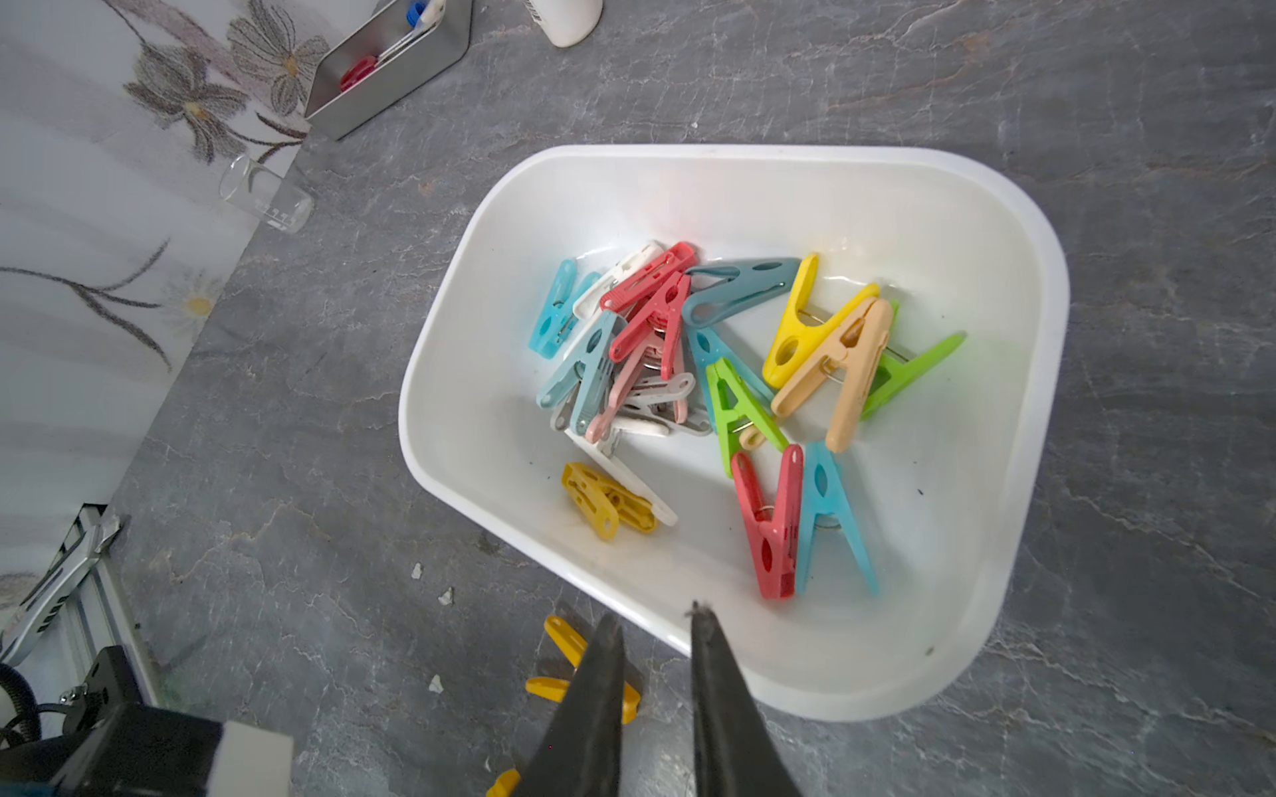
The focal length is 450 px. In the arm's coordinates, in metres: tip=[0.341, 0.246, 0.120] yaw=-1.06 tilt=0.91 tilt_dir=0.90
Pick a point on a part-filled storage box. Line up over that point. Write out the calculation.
Part-filled storage box: at (952, 220)
Spot straight below the gripper: (750, 610)
Error right in the image: about 0.083 m
Error up in the image: about 0.115 m
Image right, in the arm's axes = (cos(yaw), sin(yaw)) = (cos(-1.06), sin(-1.06)) = (0.489, -0.872)
Image up, in the arm's axes = (-sin(yaw), cos(yaw)) = (0.872, 0.489)
Move = error right * image right + error up * image up = 0.083 * (0.489, -0.872) + 0.115 * (0.872, 0.489) = (0.141, -0.016) m
Target = tip + move = (0.341, 0.246) + (0.141, -0.016) = (0.482, 0.230) m
Distance to move = sqrt(0.141^2 + (-0.016)^2) = 0.142 m
Already lined up (within 0.02 m)? 0.142 >= 0.02, so no
